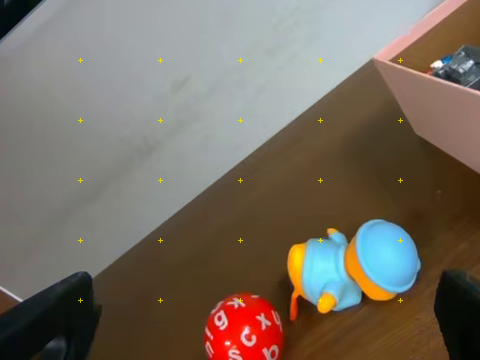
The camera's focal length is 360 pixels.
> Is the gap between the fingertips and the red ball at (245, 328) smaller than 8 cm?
Nope.
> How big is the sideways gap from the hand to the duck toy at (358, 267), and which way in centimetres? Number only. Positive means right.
+6.5
